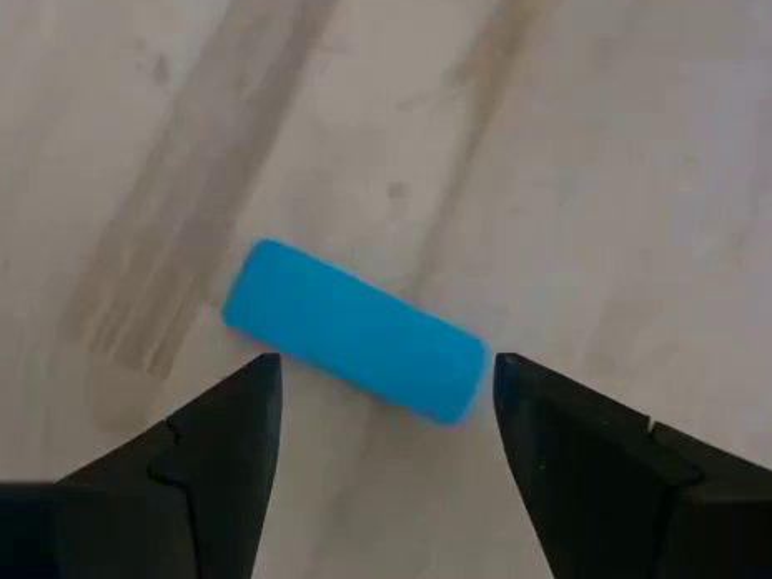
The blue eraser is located 1.8 centimeters from the end effector's fingertips.
